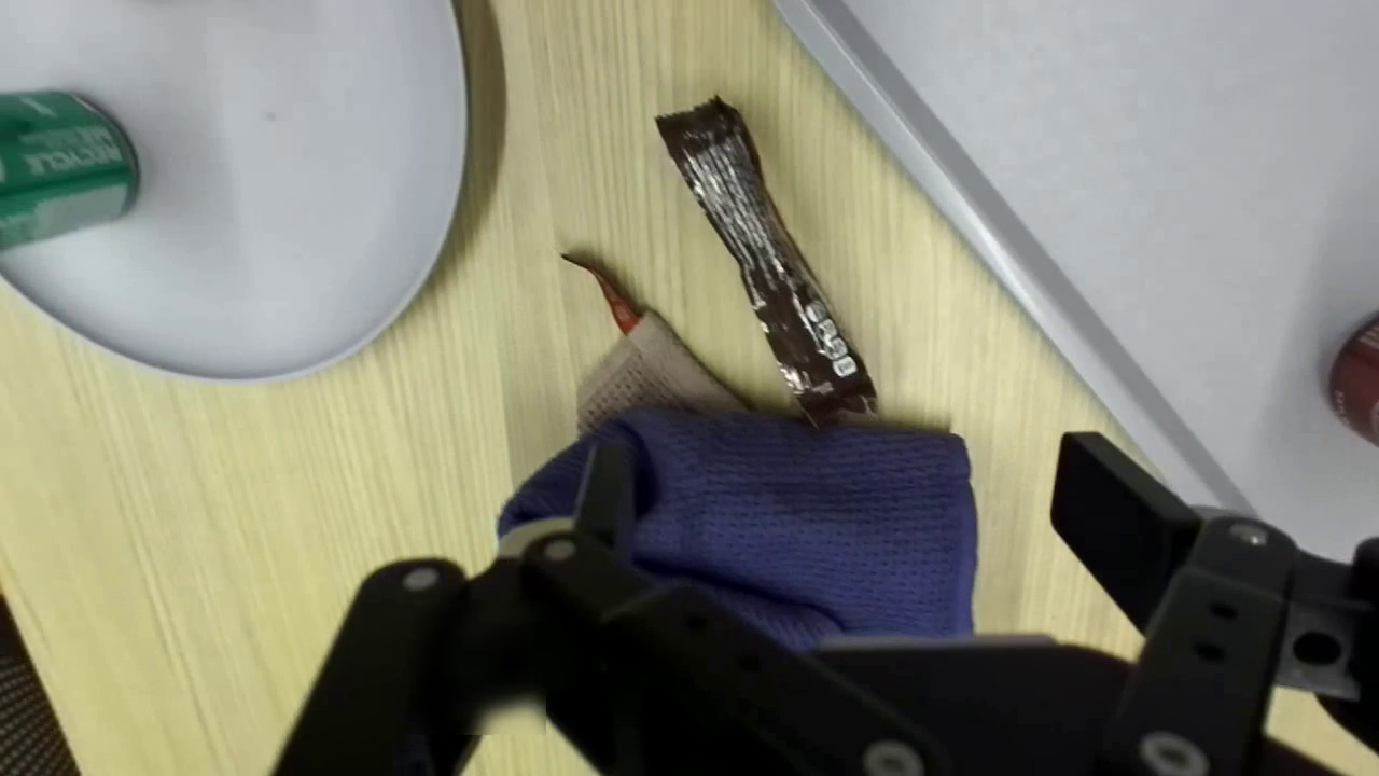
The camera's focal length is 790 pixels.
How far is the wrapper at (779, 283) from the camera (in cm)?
30.6
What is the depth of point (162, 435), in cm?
40.1
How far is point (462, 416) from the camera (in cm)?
37.1
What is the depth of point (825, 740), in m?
0.073
